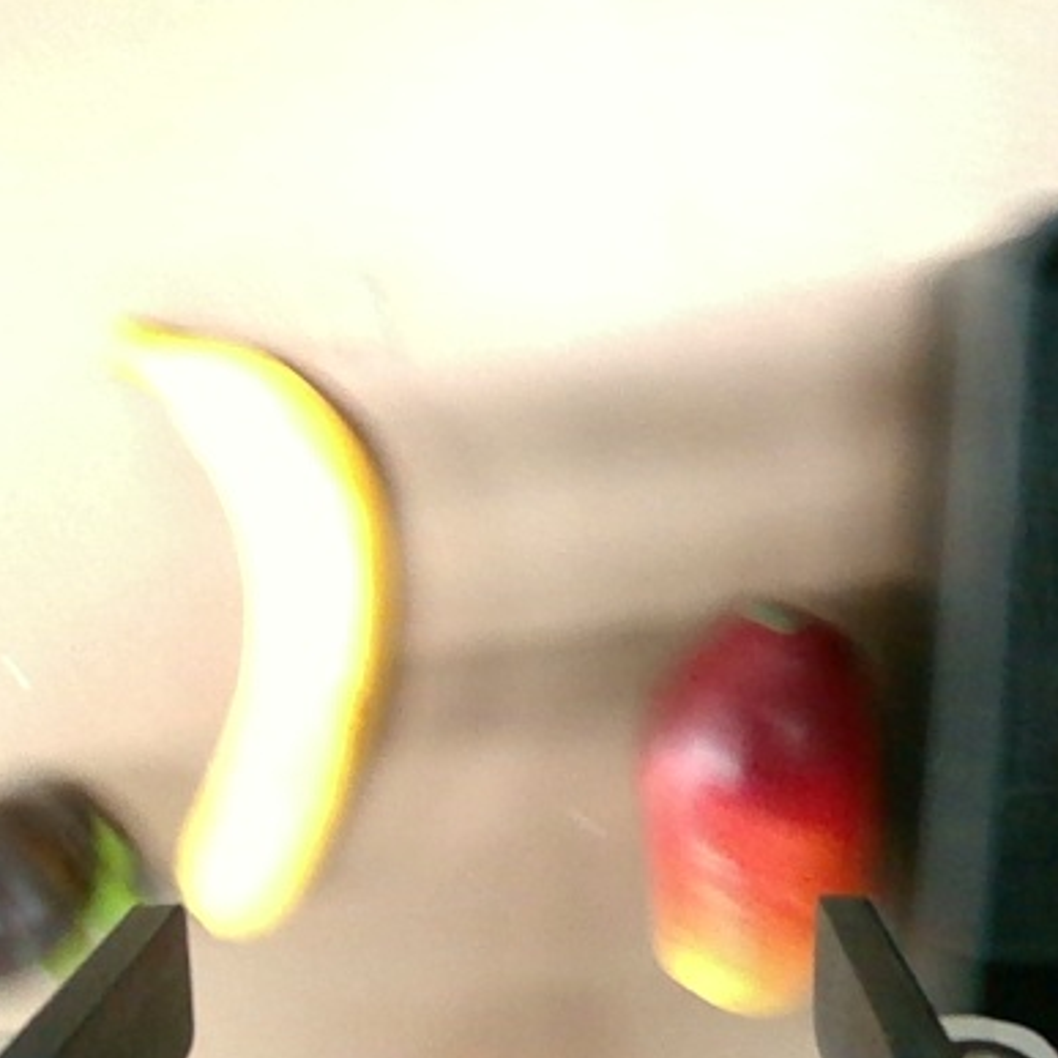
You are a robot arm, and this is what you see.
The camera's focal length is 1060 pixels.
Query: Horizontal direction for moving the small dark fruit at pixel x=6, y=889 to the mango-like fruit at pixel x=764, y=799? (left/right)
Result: Right.
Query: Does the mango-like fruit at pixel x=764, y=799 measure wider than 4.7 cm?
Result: Yes.
